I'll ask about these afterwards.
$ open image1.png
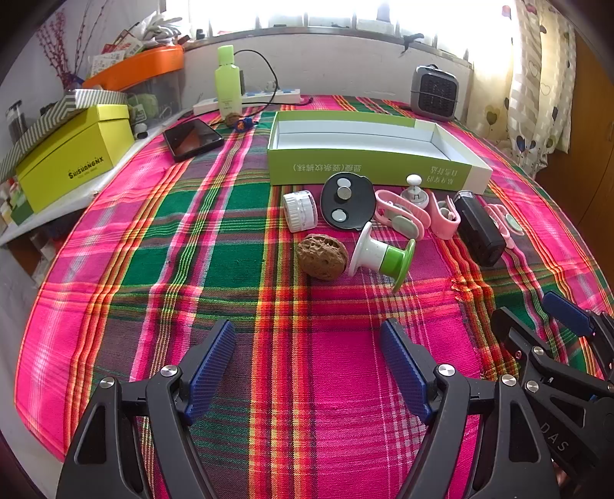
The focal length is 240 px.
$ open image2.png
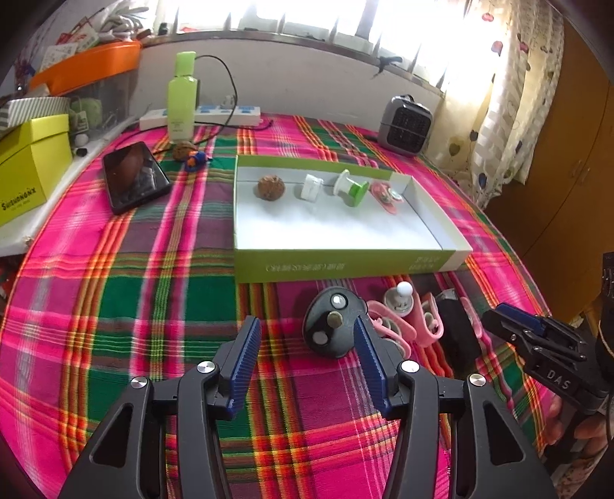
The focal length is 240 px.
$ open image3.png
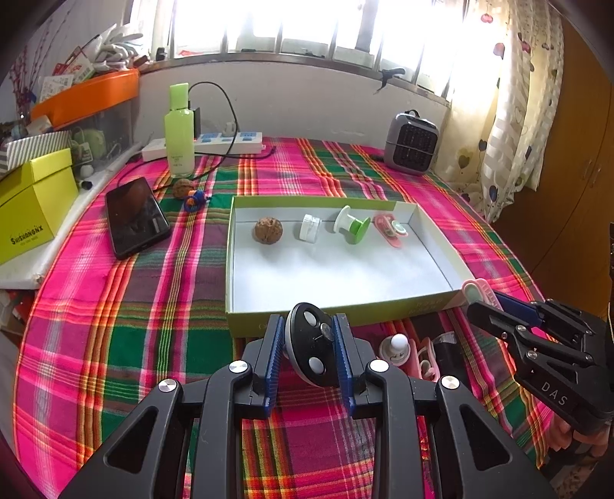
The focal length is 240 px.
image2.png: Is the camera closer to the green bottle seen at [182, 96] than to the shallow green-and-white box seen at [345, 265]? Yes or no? no
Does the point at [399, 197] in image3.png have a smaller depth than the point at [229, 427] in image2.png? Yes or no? no
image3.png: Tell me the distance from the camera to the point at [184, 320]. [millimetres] 172 mm
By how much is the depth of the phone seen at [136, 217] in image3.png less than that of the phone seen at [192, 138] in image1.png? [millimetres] 55 mm
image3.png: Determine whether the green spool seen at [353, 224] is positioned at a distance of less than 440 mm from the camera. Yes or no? yes
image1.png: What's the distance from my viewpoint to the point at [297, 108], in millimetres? 400 mm
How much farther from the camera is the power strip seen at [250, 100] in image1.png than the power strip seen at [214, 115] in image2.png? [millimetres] 66 mm
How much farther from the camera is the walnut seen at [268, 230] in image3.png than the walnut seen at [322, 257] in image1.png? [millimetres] 106 mm
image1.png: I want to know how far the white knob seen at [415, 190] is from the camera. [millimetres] 177 mm
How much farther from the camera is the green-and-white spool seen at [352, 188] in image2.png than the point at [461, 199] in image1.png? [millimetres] 88 mm
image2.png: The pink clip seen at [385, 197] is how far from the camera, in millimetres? 283 mm
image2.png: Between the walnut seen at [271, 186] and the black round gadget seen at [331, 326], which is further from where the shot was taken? the walnut
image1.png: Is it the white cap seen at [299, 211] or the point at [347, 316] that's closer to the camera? the point at [347, 316]
